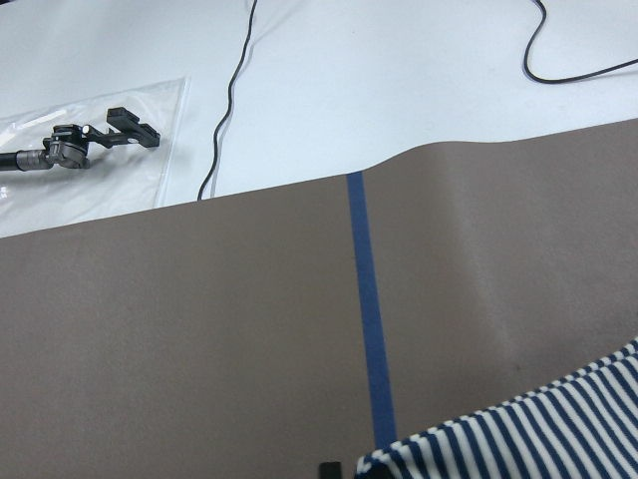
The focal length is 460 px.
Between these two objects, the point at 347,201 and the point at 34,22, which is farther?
the point at 34,22

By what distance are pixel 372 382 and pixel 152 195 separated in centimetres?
35.3

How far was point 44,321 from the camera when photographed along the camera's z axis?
29.0 centimetres

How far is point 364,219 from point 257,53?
40.1 centimetres

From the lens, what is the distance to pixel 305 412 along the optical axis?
22.0 centimetres

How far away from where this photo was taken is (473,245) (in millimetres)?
248

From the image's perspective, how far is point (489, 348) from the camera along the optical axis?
0.216 m

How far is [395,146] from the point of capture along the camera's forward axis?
17.63 inches

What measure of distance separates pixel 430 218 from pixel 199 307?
0.465ft

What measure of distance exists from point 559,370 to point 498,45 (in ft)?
1.321

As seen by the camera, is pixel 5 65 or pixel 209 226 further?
pixel 5 65

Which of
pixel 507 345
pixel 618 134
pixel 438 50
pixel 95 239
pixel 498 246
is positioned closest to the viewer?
pixel 507 345

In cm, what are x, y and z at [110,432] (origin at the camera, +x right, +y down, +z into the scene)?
(-10.8, 9.8, 23.8)

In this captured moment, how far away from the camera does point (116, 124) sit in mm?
478

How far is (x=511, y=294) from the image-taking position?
22.8 centimetres

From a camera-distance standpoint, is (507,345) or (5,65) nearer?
(507,345)

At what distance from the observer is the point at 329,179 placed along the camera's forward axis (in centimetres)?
30.0

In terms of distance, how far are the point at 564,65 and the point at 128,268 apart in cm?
44.2

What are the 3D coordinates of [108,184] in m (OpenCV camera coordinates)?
(-0.233, -0.064, 0.512)

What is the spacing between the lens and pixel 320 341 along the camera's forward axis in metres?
0.238

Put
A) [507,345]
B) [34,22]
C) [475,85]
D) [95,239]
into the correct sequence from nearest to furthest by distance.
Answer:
[507,345] → [95,239] → [475,85] → [34,22]

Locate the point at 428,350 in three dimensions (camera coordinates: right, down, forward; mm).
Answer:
(52, 52, 222)
